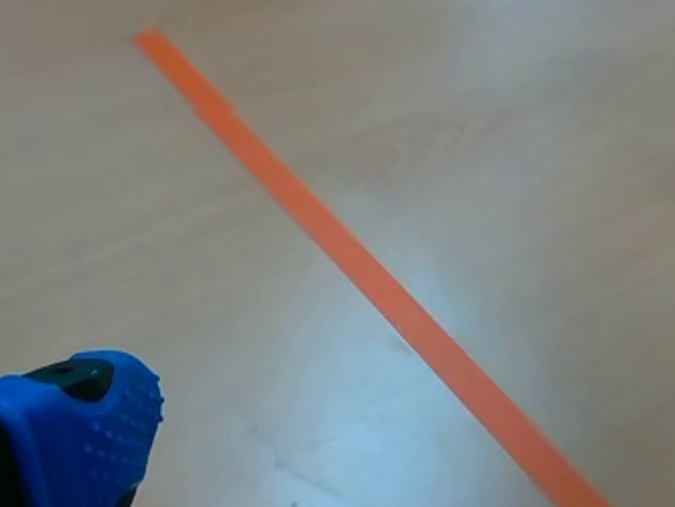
Where along the depth axis is the spot at column 99, row 229, counting from the camera in inches? Just the number.

16.8

The spot at column 275, row 385 is how far from the camera in inches? Just the number.

14.1

the depth at the spot at column 125, row 267 in inches? Just the number.

16.0

